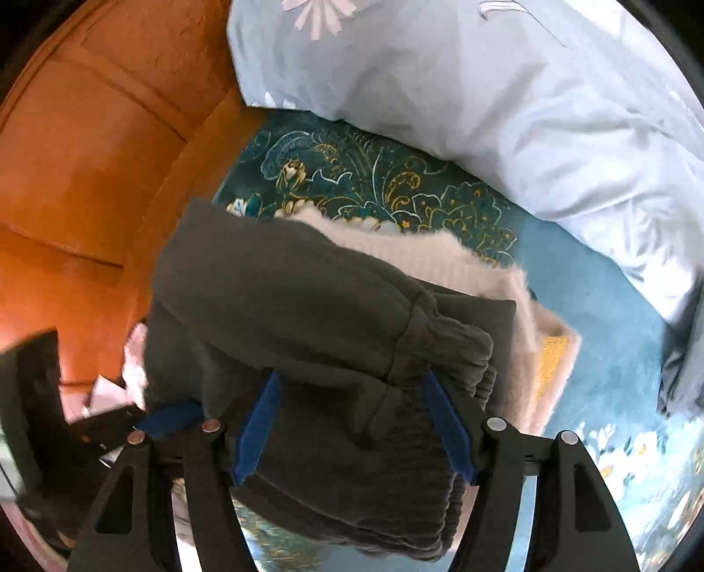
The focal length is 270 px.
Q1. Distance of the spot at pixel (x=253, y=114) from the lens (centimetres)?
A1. The spot at pixel (x=253, y=114) lies at roughly 43.0 cm from the camera.

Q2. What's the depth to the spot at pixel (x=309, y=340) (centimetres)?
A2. By my estimate, the spot at pixel (x=309, y=340) is 11.9 cm from the camera.

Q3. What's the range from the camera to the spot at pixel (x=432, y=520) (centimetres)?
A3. The camera depth at the spot at pixel (x=432, y=520) is 7.6 cm.

